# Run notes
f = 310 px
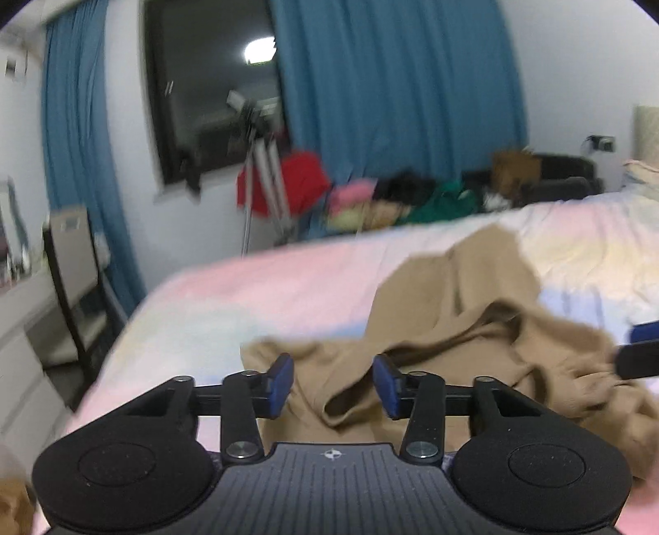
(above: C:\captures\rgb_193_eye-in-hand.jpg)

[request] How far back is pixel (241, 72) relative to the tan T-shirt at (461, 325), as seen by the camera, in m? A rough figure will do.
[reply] 1.2
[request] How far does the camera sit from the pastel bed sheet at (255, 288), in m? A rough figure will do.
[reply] 0.5
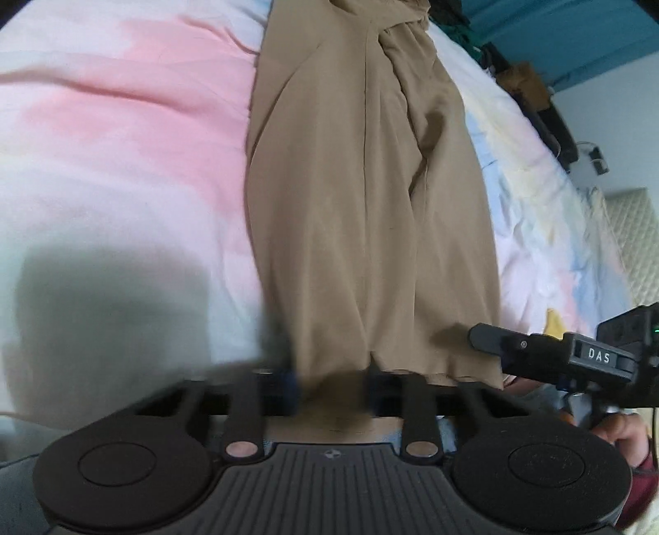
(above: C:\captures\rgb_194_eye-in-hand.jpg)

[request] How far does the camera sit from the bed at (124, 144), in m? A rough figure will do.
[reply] 0.1
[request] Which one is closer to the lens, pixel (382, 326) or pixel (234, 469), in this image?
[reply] pixel (234, 469)
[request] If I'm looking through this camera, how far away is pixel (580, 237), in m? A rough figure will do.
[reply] 0.7
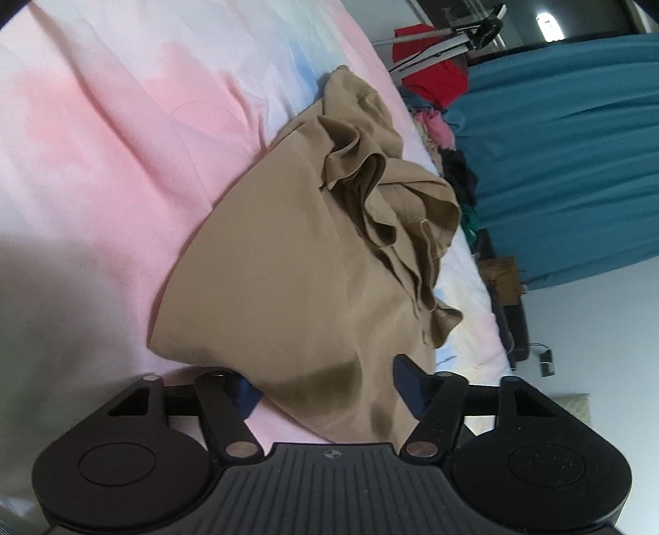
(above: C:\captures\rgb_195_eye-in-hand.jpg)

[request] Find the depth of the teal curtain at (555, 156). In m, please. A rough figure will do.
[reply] 1.3
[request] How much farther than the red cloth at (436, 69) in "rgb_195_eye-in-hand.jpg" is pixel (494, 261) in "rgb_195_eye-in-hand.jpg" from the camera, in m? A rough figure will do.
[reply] 0.8
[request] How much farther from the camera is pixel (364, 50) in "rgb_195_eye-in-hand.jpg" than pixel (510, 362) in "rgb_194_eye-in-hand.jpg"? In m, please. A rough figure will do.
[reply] 0.2
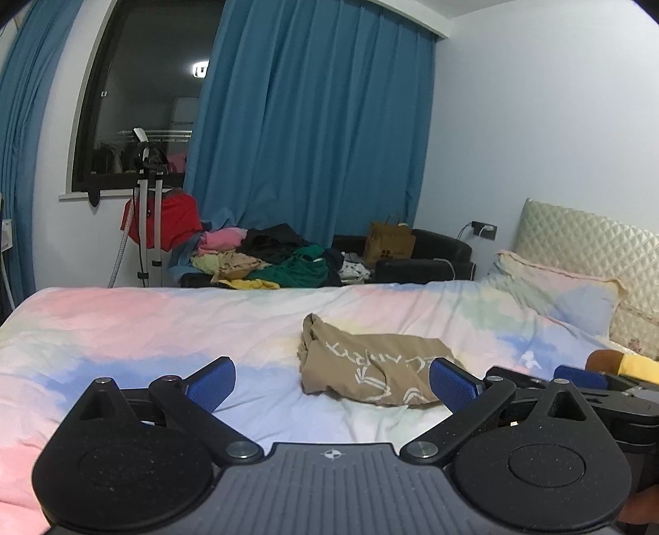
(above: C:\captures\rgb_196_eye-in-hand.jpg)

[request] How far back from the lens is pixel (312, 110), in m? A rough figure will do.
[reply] 1.7
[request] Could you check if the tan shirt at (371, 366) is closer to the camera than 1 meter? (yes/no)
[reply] yes
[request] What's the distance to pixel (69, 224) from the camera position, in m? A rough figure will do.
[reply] 1.3
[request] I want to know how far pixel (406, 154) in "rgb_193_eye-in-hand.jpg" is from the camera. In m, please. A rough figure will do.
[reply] 1.6
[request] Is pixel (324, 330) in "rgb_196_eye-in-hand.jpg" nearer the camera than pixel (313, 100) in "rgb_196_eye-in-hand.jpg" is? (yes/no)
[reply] yes
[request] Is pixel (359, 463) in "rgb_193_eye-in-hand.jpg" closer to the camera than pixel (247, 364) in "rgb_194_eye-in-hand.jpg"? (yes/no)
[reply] yes
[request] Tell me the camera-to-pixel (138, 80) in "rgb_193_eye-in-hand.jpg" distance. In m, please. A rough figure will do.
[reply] 1.2
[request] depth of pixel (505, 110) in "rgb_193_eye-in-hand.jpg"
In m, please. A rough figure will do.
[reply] 1.6
